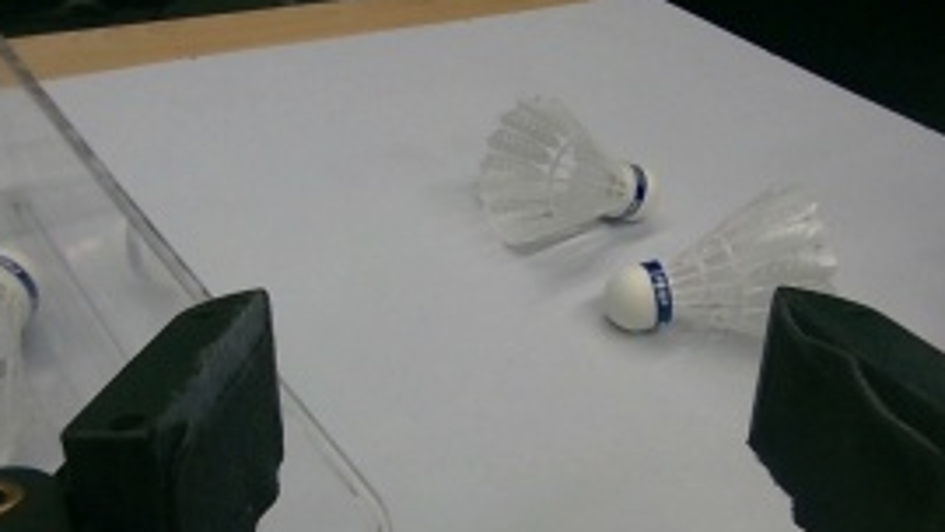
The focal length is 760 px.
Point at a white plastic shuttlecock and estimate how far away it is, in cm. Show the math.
Pixel: (561, 187)
Edge pixels: (544, 100), (578, 229)
Size in pixels = √((578 − 544)² + (229 − 100)²) = 133 px
Actual size ≈ 5.7 cm
Distance = focal length × actual size / size in pixels = 760 × 5.7 / 133 = 32.6 cm
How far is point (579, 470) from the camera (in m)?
0.251
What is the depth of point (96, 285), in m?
0.251
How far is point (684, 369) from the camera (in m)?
0.297
